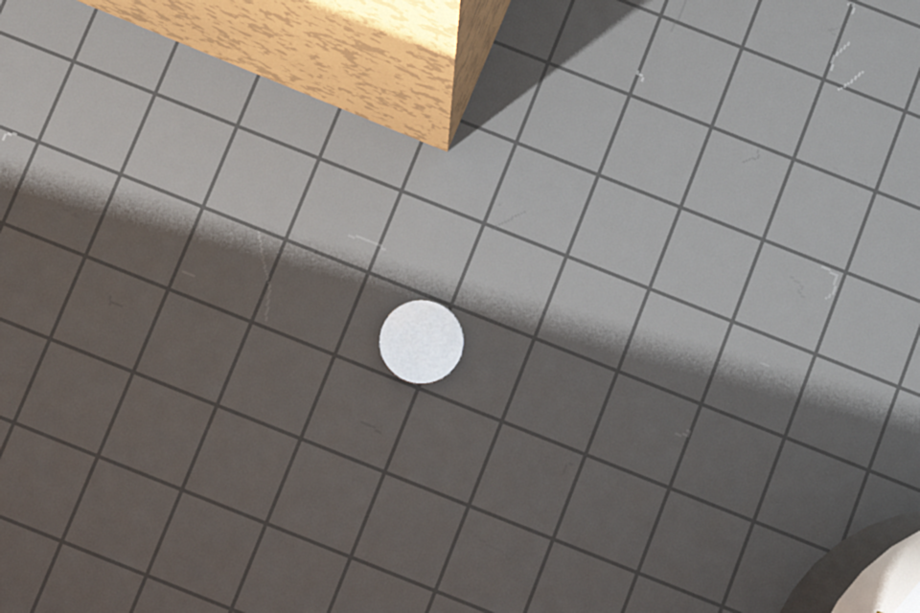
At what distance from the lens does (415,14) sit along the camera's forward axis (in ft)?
0.912

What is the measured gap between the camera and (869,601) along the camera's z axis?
1.004 feet

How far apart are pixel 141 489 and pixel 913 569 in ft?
0.551

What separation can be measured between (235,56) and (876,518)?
17.8 cm

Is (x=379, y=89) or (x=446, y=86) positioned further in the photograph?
(x=379, y=89)

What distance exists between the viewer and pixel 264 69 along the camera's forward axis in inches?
14.48

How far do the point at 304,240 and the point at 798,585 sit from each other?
136mm

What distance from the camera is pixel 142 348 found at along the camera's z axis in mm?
368

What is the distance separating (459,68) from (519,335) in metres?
0.079

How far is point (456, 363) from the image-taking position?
367 millimetres

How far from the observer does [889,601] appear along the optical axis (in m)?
0.295

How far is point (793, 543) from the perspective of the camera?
0.366m

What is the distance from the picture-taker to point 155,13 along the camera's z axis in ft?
1.172

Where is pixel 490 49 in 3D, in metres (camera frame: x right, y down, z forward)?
(0.007, -0.060, 0.377)

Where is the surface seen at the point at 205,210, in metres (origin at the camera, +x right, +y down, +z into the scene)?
(-0.058, -0.022, 0.372)

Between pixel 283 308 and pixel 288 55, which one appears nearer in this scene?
pixel 288 55

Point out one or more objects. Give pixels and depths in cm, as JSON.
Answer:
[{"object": "coin", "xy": [421, 342], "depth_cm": 36.7}]

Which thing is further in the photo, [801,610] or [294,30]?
[801,610]
